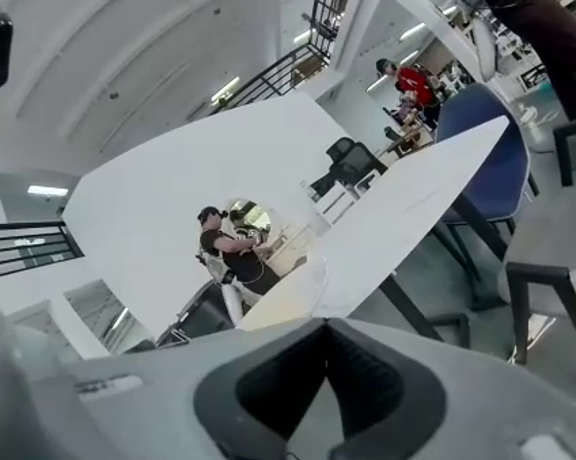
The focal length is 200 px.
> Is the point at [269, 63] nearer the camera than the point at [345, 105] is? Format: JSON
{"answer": false}
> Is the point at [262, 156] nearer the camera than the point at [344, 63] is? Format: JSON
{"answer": true}
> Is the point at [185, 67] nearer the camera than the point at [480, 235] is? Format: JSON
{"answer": false}
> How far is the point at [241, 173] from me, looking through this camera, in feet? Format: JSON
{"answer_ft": 8.0}
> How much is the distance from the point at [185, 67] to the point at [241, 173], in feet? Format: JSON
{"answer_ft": 16.3}
